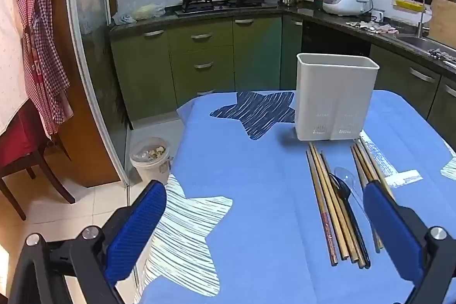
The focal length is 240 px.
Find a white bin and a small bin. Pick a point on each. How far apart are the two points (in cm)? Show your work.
White bin: pixel (334, 85), depth ≈ 39.3 cm
Small bin: pixel (151, 162), depth ≈ 114.7 cm
Gap across the image ≈ 77.6 cm
Depth gap = 114.7 − 39.3 = 75.4 cm
Total distance = √(gap across the image² + depth gap²) = √(77.6² + 75.4²) = 108.2 cm
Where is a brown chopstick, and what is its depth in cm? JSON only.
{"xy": [312, 167], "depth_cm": 39.4}
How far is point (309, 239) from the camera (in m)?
0.28
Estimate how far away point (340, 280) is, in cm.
22.5
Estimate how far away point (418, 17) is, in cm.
120.6
